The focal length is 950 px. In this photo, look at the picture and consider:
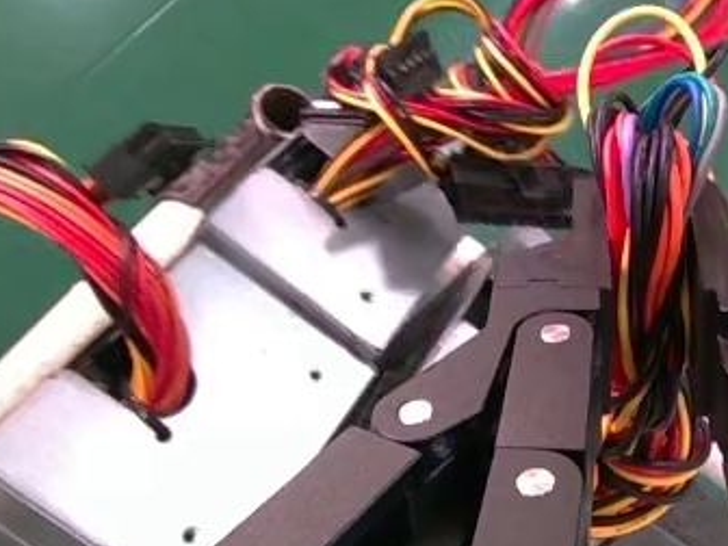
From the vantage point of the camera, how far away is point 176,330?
248mm

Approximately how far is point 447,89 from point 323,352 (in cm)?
8.9

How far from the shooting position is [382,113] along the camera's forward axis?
29.4cm

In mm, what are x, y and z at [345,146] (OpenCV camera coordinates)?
(-5, -40, 306)

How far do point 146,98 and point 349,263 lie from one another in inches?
49.95

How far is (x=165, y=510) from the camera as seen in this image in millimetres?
245

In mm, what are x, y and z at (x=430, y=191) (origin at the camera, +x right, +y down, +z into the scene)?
(23, -28, 327)

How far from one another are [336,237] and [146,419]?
0.08 metres

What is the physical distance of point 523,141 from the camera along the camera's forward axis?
0.30 meters

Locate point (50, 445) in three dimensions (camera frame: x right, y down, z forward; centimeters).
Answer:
(-6.9, 3.9, 24.2)

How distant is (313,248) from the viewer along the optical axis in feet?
0.98

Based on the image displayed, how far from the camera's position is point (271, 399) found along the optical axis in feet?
0.89

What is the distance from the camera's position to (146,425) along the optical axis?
25.3 cm

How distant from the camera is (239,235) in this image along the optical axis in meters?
0.29

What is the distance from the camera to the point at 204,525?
24.7 centimetres
